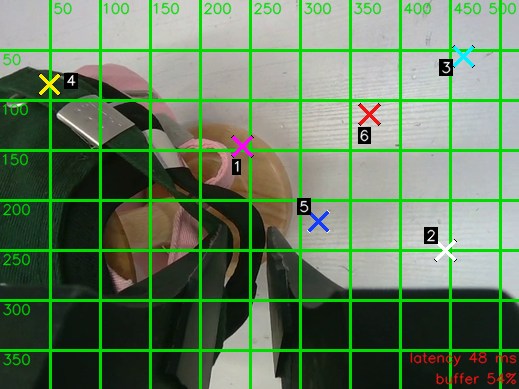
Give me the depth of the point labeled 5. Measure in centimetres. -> About 30.3 cm.
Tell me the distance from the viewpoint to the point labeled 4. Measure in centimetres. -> About 15.0 cm.
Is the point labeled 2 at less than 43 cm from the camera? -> Yes.
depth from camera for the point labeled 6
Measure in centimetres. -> About 27.3 cm.
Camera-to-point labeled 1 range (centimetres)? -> About 29.5 cm.
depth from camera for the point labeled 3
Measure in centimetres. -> About 24.4 cm.
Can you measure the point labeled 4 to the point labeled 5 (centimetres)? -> About 23.1 cm.
